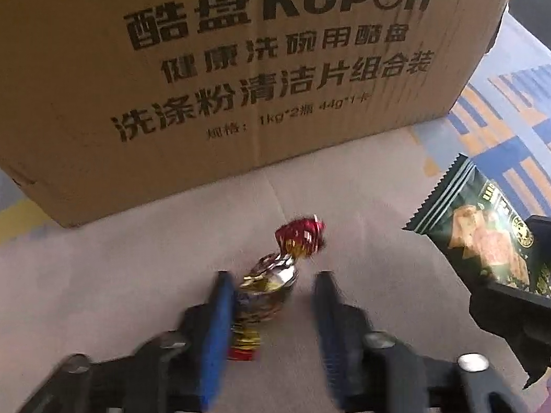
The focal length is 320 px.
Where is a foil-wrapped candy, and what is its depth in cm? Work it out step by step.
Location: (264, 290)
Opposite edges: (248, 272), (287, 296)
Apparent span = sqrt((287 - 248)^2 + (296 - 272)^2) = 46 px
Physical span: about 1.7 cm
Depth = focal length * physical span / apparent span = 320 * 1.7 / 46 = 11.8 cm
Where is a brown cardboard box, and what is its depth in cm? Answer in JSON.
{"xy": [139, 24], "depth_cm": 7.0}
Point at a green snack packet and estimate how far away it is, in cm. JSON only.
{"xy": [469, 219], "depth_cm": 9.5}
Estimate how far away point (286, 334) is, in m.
0.12
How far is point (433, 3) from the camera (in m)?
0.09
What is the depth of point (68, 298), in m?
0.12
